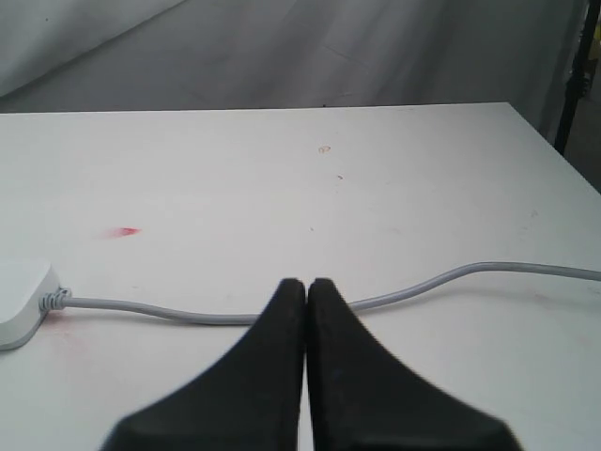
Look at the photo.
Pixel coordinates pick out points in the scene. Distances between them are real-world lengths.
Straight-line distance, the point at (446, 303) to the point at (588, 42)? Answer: Around 0.739 metres.
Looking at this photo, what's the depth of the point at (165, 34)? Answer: Around 0.867 metres.
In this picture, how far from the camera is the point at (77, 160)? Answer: Around 0.551 metres.
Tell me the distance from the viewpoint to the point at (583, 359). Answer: Around 0.318 metres.
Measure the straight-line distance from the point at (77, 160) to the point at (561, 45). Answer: Around 0.873 metres.
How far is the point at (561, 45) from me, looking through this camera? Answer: Around 0.894 metres.
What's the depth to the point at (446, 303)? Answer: Around 0.360 metres.
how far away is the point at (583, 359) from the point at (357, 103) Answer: Around 0.720 metres.
